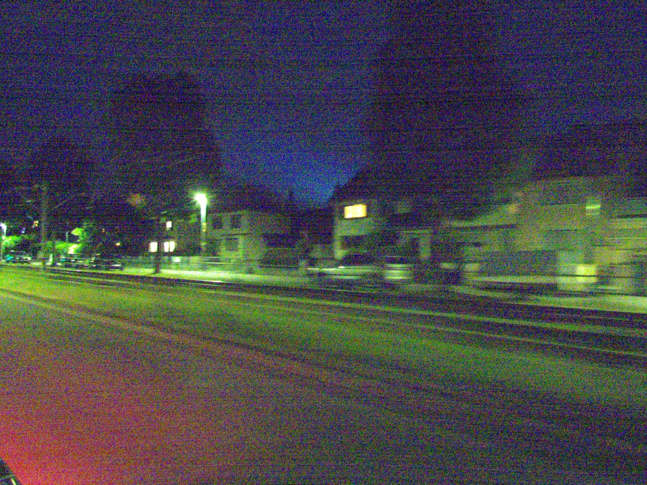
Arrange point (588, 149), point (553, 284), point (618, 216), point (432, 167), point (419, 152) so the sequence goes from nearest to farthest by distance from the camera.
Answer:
point (553, 284) < point (432, 167) < point (419, 152) < point (618, 216) < point (588, 149)

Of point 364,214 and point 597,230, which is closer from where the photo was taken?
point 597,230

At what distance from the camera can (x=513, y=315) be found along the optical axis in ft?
31.9

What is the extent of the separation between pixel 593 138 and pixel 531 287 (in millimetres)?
15407

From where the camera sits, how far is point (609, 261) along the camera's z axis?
77.3 feet

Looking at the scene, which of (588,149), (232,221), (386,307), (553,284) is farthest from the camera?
(232,221)

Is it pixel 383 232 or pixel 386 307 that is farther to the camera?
pixel 383 232

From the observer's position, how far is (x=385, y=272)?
1599 centimetres

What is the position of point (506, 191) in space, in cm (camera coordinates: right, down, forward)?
(602, -165, 1380)

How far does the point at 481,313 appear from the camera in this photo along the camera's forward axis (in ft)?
32.3

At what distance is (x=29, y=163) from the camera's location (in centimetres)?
3763

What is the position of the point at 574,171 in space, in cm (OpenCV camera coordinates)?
(1435, -398, 2427)

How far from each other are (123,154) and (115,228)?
3093 cm

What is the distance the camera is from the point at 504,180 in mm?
14156

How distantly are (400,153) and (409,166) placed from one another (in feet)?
3.58

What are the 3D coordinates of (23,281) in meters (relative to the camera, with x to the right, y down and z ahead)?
(-10.60, 1.34, 13.53)

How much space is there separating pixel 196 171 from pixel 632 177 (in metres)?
26.2

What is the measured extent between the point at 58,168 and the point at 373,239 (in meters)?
30.6

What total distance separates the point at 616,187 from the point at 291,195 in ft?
192

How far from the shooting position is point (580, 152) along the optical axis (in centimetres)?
2556

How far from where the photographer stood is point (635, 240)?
2320 cm

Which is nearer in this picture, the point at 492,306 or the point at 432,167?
the point at 492,306

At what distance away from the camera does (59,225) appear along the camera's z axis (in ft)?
123
